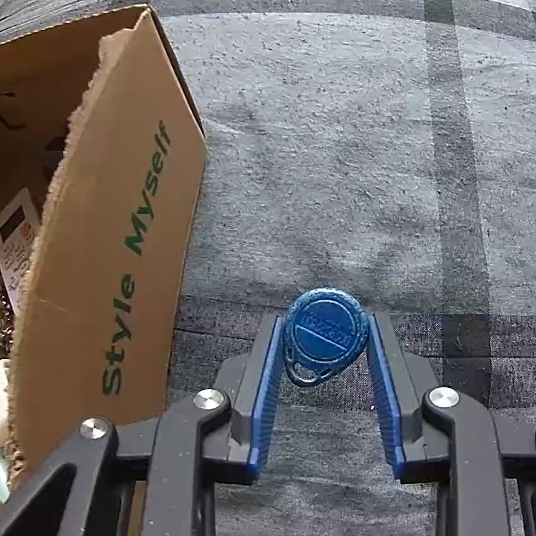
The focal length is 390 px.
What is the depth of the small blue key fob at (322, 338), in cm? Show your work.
Actual size ~ 2.7 cm
Opposite edges: (299, 297), (341, 370)
Size in pixels = sqrt((341 - 299)**2 + (370 - 297)**2) = 84 px
Depth = focal length * actual size / size in pixels = 390 * 2.7 / 84 = 12.5 cm
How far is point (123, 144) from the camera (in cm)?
14.1
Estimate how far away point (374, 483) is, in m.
0.169
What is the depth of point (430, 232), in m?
0.223
